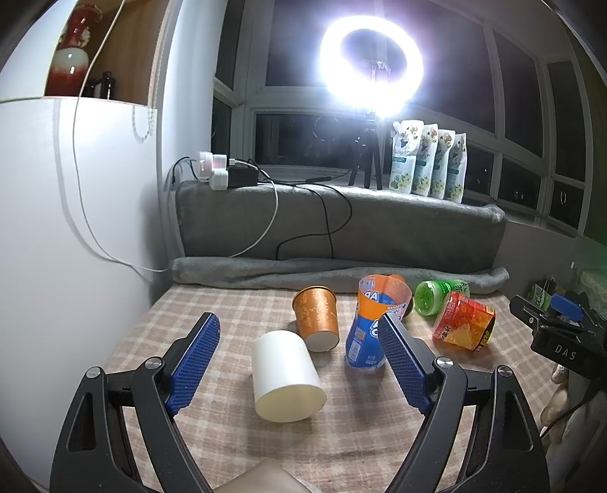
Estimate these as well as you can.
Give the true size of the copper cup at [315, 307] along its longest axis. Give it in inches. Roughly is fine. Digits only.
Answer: 4
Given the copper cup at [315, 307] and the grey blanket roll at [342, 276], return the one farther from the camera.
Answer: grey blanket roll
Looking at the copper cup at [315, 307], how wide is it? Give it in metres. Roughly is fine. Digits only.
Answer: 0.06
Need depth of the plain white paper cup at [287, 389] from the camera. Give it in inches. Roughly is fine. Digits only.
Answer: 8
